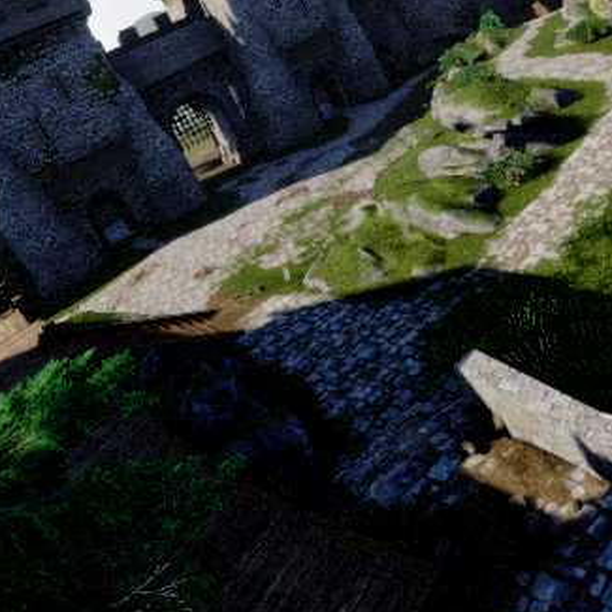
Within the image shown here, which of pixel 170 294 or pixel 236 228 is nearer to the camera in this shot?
pixel 170 294

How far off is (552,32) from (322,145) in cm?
1672

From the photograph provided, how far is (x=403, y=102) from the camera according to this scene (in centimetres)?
4219

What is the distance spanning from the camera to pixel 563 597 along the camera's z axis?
6576 mm

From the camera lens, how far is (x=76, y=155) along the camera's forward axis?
1483 inches

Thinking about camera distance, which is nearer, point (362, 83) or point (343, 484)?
point (343, 484)

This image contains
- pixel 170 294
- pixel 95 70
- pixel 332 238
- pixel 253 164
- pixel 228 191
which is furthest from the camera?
pixel 253 164

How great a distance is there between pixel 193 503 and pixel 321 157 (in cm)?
3493

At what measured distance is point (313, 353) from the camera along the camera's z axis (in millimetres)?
16012

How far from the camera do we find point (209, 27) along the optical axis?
1712 inches

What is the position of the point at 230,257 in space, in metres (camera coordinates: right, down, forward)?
(-3.65, -2.61, 29.95)

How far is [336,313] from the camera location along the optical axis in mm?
17137

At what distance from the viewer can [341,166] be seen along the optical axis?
34.4 meters

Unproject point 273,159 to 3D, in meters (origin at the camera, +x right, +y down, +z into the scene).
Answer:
(-2.36, -11.24, 44.33)

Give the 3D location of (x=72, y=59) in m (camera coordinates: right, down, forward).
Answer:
(-14.45, -15.43, 36.29)

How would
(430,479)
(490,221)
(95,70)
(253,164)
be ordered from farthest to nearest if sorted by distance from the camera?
(253,164)
(95,70)
(490,221)
(430,479)

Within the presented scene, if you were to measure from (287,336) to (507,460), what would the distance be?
969 centimetres

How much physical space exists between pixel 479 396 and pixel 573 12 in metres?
25.3

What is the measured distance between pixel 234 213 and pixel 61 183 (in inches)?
426

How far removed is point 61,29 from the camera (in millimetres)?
35573

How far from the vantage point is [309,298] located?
18.6 m

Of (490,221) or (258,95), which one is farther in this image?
(258,95)

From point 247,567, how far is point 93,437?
5785 millimetres
